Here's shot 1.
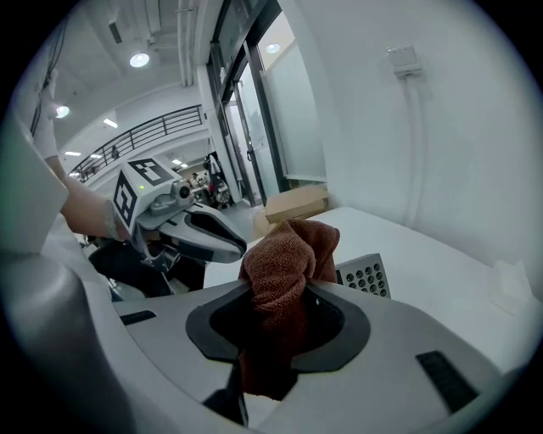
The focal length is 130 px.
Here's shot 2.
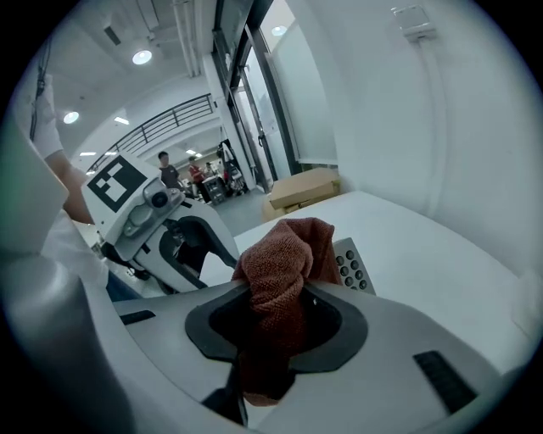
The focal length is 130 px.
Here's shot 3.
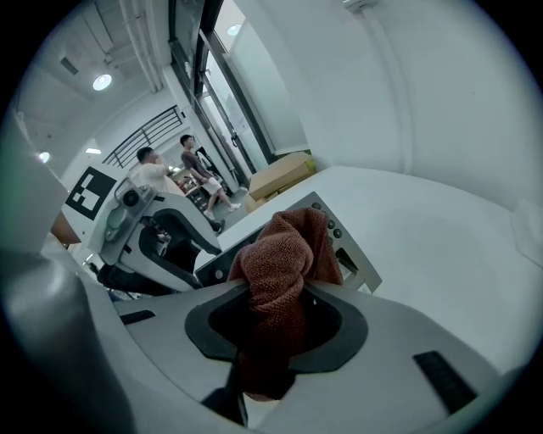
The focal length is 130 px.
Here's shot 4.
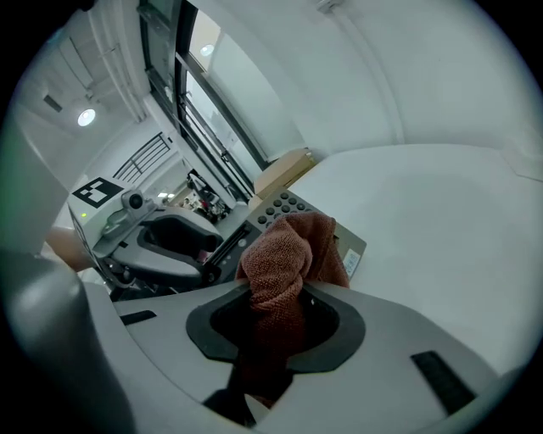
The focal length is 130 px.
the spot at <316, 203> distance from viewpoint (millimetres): 306
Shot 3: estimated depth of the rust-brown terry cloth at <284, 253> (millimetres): 86
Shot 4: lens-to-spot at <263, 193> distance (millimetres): 506
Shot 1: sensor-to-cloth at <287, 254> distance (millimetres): 89
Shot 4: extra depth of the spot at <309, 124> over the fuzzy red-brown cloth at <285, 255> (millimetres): 363
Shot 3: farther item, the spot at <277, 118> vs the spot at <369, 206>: spot at <277, 118>
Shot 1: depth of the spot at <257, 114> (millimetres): 1370
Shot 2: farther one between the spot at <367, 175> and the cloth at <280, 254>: spot at <367, 175>
